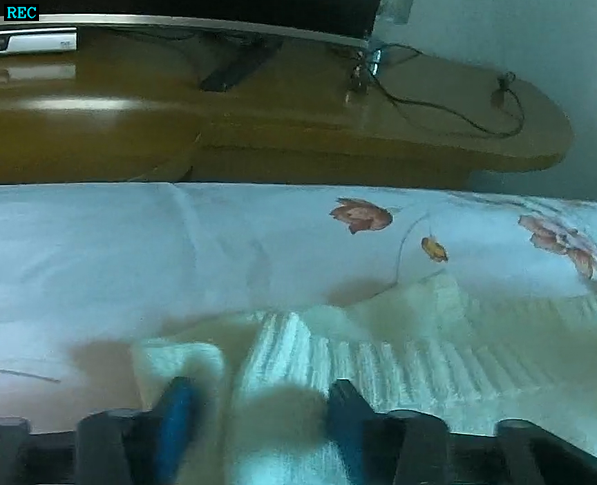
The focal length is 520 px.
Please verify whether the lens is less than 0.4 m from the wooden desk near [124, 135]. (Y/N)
N

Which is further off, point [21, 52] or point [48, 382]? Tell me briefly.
My answer is point [21, 52].

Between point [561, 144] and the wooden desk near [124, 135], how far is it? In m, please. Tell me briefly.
Somewhere around 0.671 m.

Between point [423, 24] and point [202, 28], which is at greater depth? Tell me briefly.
I'd go with point [423, 24].

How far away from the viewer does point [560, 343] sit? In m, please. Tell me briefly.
The depth is 0.210 m.

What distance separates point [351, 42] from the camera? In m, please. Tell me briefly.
It's 0.671 m away.

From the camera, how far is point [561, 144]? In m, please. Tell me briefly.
Close to 0.764 m.

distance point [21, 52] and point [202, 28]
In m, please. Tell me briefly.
Around 0.239 m.

